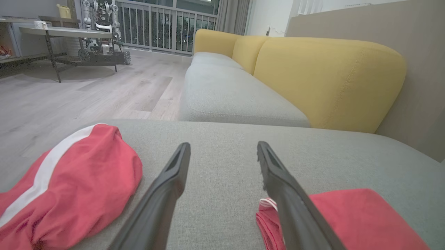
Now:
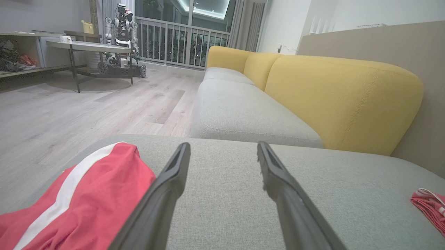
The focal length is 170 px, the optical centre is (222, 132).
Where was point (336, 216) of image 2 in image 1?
[319, 187]
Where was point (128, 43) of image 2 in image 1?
[109, 27]
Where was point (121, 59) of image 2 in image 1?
[102, 46]
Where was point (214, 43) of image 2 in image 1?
[201, 27]
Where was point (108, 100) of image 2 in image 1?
[92, 89]
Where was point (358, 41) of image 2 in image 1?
[345, 21]
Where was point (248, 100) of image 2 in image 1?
[236, 84]
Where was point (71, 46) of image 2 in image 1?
[47, 31]
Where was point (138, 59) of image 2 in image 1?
[121, 45]
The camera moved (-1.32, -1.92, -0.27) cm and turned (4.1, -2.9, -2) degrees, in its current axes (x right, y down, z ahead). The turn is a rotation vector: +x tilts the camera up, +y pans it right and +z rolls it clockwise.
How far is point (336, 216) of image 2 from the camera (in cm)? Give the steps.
In image 1: (319, 187)
Lens distortion: small
Without the rotation = (319, 187) rotated by (-4.1, 2.9, 2) degrees = (331, 207)
Shift in y = 207 − 216 = -9 px, too small to triangulate
Depth by eye ≈ 27.8 cm
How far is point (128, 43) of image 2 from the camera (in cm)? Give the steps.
In image 1: (109, 27)
Lens distortion: small
Without the rotation = (109, 27) rotated by (-4.1, 2.9, 2) degrees = (128, 43)
Shift in x = 128 − 128 = 0 px, too small to triangulate
Depth by eye ≈ 247.0 cm
